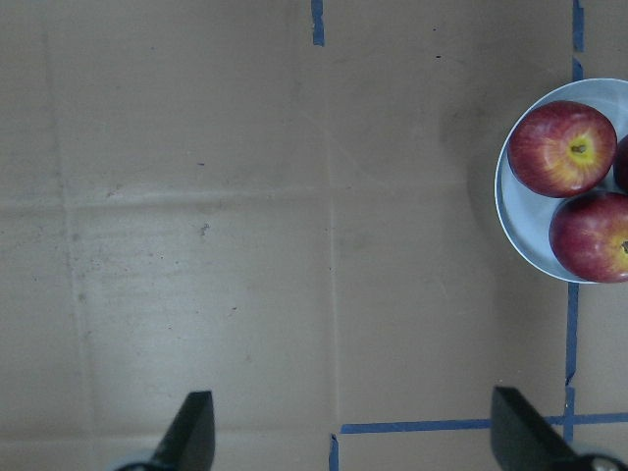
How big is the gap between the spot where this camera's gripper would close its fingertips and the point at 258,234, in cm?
28.8

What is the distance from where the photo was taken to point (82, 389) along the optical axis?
0.453m

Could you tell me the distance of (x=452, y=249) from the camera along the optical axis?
435 mm

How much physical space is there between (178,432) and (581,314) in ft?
1.437

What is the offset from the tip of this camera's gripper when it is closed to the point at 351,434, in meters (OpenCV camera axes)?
(0.025, 0.141, 0.298)

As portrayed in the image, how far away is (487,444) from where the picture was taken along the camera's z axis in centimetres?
46.0

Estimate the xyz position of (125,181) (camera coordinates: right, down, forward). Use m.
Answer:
(-0.179, -0.053, 0.429)

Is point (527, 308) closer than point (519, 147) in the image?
No

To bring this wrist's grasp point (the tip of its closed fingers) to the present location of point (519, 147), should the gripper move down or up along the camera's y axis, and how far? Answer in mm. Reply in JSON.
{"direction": "up", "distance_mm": 131}

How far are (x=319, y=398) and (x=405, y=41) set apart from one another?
350 millimetres

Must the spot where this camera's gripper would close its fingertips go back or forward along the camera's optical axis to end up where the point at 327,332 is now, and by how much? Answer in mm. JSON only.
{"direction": "forward", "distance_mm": 285}

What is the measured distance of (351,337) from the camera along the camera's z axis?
0.446m

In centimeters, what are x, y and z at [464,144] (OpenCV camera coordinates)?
(13.9, -8.6, 42.3)

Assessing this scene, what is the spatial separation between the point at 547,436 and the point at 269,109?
1.192 ft

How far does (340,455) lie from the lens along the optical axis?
0.461 metres

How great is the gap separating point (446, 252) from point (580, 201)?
0.393 feet

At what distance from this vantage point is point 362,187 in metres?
0.428

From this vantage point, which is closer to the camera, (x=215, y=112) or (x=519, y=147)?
(x=519, y=147)

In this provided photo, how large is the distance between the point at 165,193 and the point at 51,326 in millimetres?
175

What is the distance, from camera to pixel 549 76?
1.360 feet

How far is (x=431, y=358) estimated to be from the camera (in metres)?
0.448

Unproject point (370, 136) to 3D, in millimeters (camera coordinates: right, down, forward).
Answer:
(51, -93, 423)

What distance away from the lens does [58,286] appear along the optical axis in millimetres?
441

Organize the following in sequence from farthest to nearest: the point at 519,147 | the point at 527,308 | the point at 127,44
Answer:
the point at 527,308 → the point at 127,44 → the point at 519,147

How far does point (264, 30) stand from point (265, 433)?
38.7 cm

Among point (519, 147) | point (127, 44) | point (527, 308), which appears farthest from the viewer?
point (527, 308)

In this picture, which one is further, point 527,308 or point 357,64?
point 527,308
